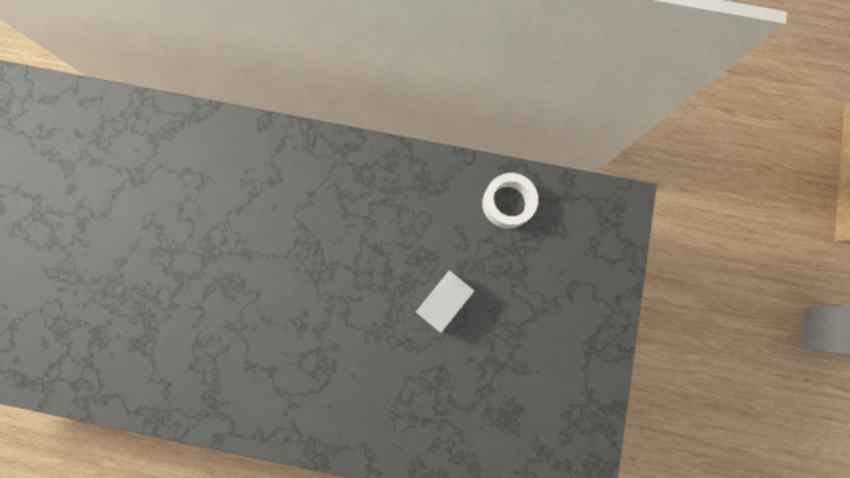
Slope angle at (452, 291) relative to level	0 deg
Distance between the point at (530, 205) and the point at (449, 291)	0.247 metres
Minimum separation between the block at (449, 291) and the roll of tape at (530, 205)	0.145 metres
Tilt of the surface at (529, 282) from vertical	90 deg
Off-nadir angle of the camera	8 deg
